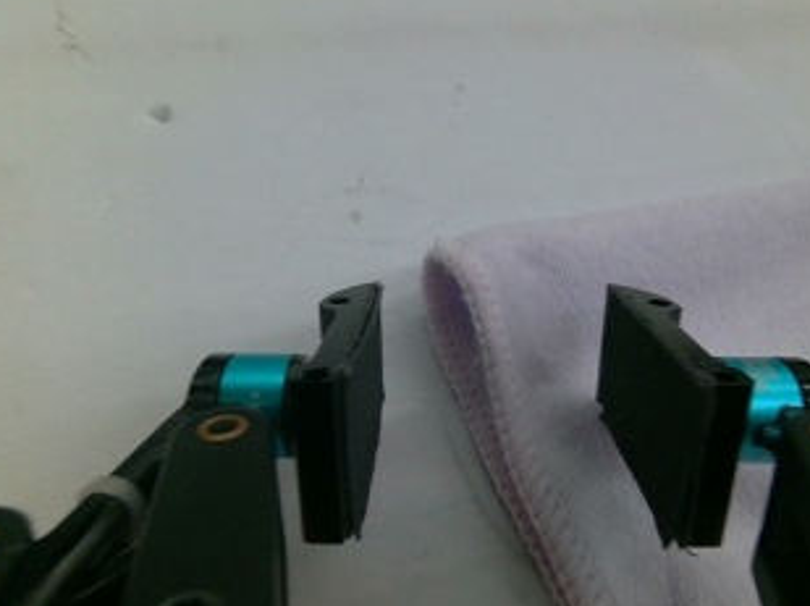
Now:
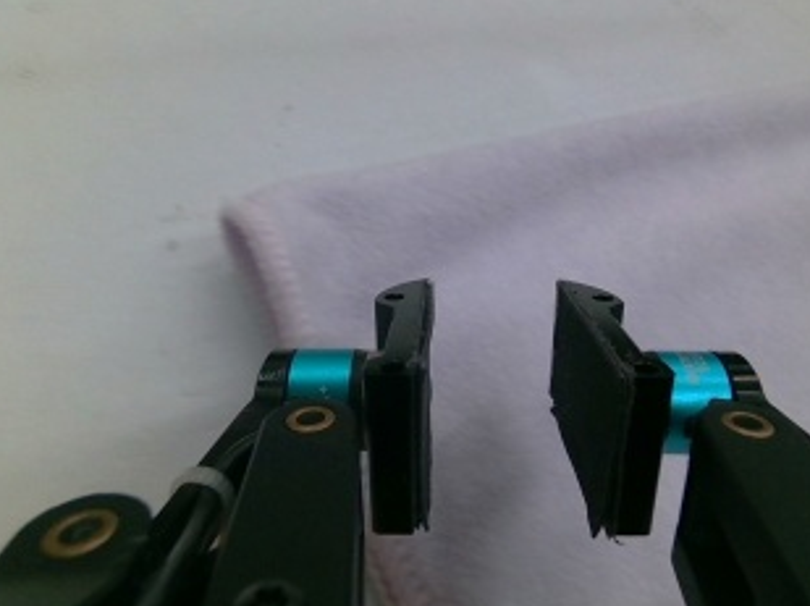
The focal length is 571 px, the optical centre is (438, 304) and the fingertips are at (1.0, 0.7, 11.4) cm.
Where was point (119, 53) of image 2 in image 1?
[303, 28]
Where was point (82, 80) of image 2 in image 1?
[271, 52]
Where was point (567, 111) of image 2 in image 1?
[742, 107]
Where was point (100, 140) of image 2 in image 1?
[288, 111]
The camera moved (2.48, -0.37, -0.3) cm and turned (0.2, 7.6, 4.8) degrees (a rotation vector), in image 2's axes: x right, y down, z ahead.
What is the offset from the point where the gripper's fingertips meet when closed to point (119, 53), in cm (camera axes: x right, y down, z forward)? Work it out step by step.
Match in image 1: (303, 28)
Lens distortion: small
Without the rotation = (303, 28) rotated by (-0.2, -7.6, -4.8) degrees = (196, 34)
Disparity in x = 196 - 119 = 77 px
Pixels from centre = 196 - 438 = -242 px
Depth = (focal length * move right - pixels from centre * move ahead) / disparity = (571 * 2.48 - (-242) * (-0.3)) / 77 = (1416.08 - 72.6) / 77 = 1343.48 / 77 = 17.4 cm
Right of the camera: about -9.8 cm
Down from the camera: about -7.8 cm
Offset = (right, down, depth) - fingertips = (-9.8, -7.8, 17.4) - (1.0, 0.7, 11.4) = (-10.8, -8.5, 6.0) cm
Between the fingers? no
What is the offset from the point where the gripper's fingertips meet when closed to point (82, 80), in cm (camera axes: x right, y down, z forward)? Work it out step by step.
Match in image 1: (271, 52)
Lens distortion: small
Without the rotation = (271, 52) rotated by (-0.2, -7.6, -4.8) degrees = (163, 60)
Disparity in x = 163 - 82 = 81 px
Pixels from centre = 163 - 438 = -275 px
Depth = (focal length * move right - pixels from centre * move ahead) / disparity = (571 * 2.48 - (-275) * (-0.3)) / 81 = (1416.08 - 82.5) / 81 = 1333.58 / 81 = 16.5 cm
Right of the camera: about -10.4 cm
Down from the camera: about -6.6 cm
Offset = (right, down, depth) - fingertips = (-10.4, -6.6, 16.5) - (1.0, 0.7, 11.4) = (-11.4, -7.3, 5.1) cm
Between the fingers? no
